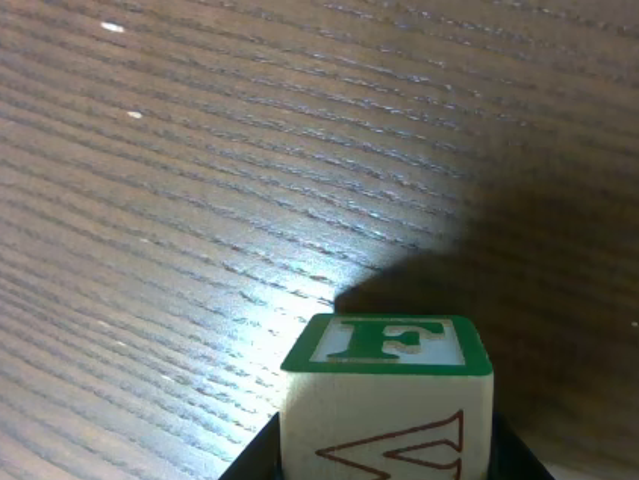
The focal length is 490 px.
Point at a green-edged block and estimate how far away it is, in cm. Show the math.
Location: (350, 342)
Endpoints: (296, 342), (482, 346)
Size in pixels = sqrt((482 - 296)^2 + (346 - 342)^2) = 186 px
Physical size ≈ 3.1 cm
Depth = focal length * physical size / size in pixels = 490 * 3.1 / 186 = 8.2 cm
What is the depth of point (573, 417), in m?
0.093
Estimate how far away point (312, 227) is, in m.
0.098
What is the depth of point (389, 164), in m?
0.093
